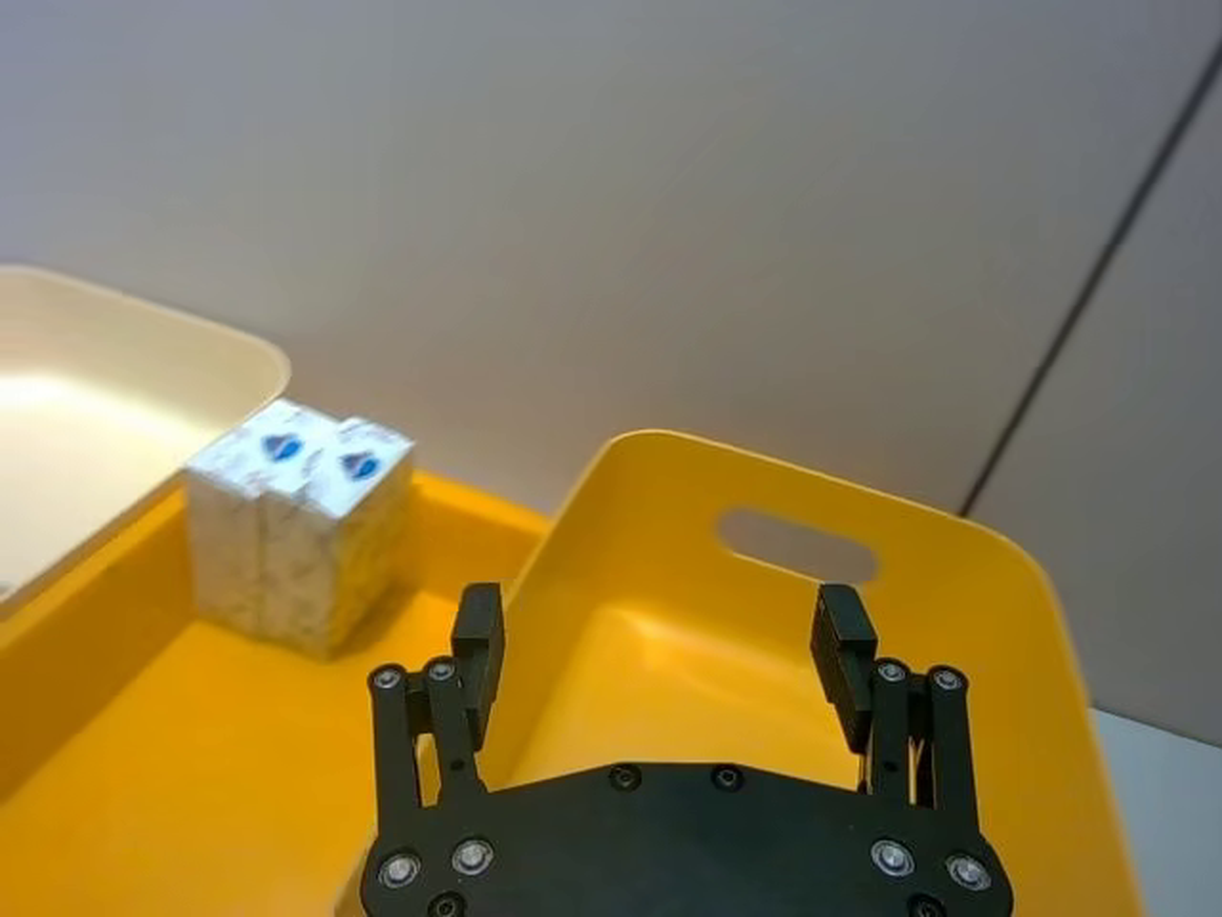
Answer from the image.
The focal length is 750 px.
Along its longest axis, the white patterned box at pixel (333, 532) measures 11.1 centimeters.
